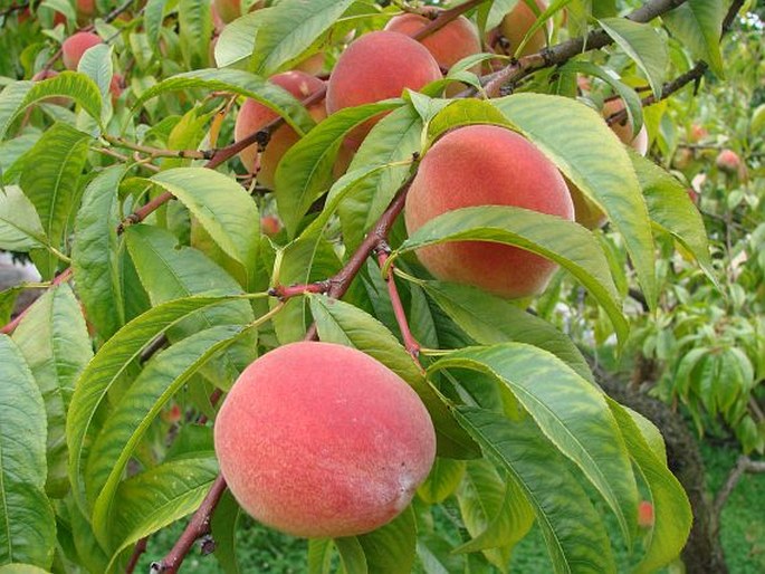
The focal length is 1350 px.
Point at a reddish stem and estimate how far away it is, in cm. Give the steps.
Location: (399, 307)
Endpoints: (380, 246), (423, 372)
Apparent span = √((423 - 380)² + (372 - 246)²) = 133 px
True span ≈ 5.1 cm
Depth = focal length × true span / apparent span = 1350 × 5.1 / 133 = 51.8 cm
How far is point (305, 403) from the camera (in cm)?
46.2
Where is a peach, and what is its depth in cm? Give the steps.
Location: (322, 440)
Endpoints: (214, 424), (433, 458)
Apparent span = √((433 - 214)² + (458 - 424)²) = 222 px
True span ≈ 7.6 cm
Depth = focal length × true span / apparent span = 1350 × 7.6 / 222 = 46.2 cm
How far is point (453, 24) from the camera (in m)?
0.73
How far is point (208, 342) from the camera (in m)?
0.52
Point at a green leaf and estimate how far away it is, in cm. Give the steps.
Location: (529, 239)
Endpoints: (431, 219), (612, 279)
Apparent span = √((612 - 431)² + (279 - 219)²) = 191 px
True span ≈ 7.1 cm
Depth = focal length × true span / apparent span = 1350 × 7.1 / 191 = 50.2 cm
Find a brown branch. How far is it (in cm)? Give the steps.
Location: (192, 531)
Endpoints: (163, 573), (225, 480)
Apparent span = √((225 - 163)² + (573 - 480)²) = 112 px
True span ≈ 4.1 cm
Depth = focal length × true span / apparent span = 1350 × 4.1 / 112 = 49.4 cm
